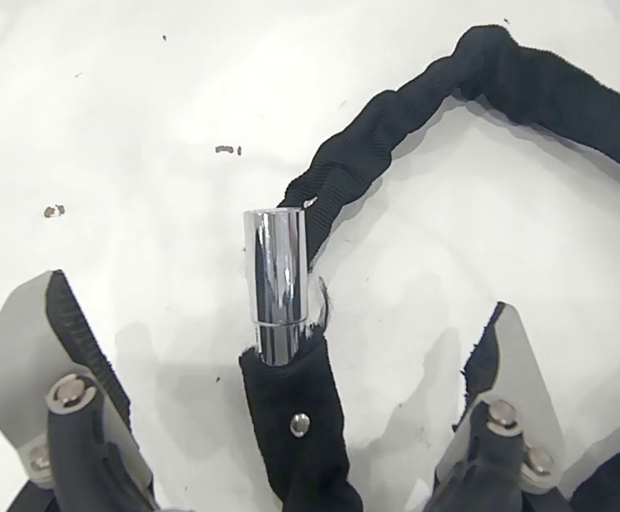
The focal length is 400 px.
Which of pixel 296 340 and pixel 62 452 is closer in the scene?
pixel 62 452

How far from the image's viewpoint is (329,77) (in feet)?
0.633

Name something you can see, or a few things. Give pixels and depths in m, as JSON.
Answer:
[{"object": "lock", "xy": [276, 264], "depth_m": 0.114}]

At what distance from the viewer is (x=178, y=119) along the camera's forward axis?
18.5 centimetres

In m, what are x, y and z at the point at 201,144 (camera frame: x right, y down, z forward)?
(-0.049, -0.050, 0.180)

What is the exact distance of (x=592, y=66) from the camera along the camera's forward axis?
19.6cm

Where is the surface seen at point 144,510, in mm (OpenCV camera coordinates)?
(-29, 44, 63)

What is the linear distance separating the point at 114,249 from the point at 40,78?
0.108 metres

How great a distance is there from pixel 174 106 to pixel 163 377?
12.4 cm

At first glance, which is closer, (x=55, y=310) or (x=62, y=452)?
(x=62, y=452)

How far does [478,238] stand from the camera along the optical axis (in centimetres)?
16.2

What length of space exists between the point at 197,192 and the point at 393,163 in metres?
0.085

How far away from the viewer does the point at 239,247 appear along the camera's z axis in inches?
6.35

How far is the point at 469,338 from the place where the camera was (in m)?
0.148

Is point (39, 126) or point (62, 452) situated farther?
point (39, 126)

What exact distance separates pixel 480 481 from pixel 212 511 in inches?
3.81

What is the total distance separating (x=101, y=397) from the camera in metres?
0.078

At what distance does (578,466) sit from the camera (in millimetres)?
131
